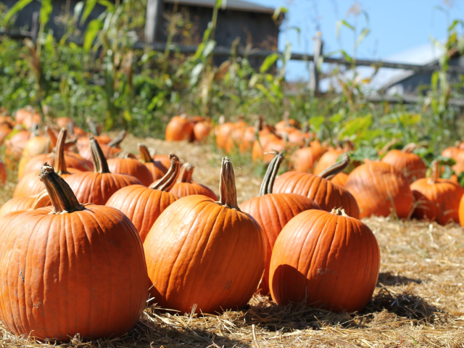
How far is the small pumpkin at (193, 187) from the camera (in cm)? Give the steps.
Opposite edges: (170, 192), (213, 192)
True size ≈ 26.5 cm
Apparent size = 213 - 170 = 43 px
Focal length ≈ 420 px
Depth = focal length × true size / apparent size = 420 × 26.5 / 43 = 258.8 cm
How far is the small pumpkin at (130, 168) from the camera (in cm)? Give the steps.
Opposite edges: (107, 160), (153, 178)
True size ≈ 36.2 cm
Apparent size = √((153 - 107)² + (178 - 160)²) = 49 px
Depth = focal length × true size / apparent size = 420 × 36.2 / 49 = 310.3 cm
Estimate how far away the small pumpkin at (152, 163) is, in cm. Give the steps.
Opposite edges: (139, 143), (159, 179)
True size ≈ 32.7 cm
Apparent size = √((159 - 139)² + (179 - 143)²) = 41 px
Depth = focal length × true size / apparent size = 420 × 32.7 / 41 = 335.0 cm
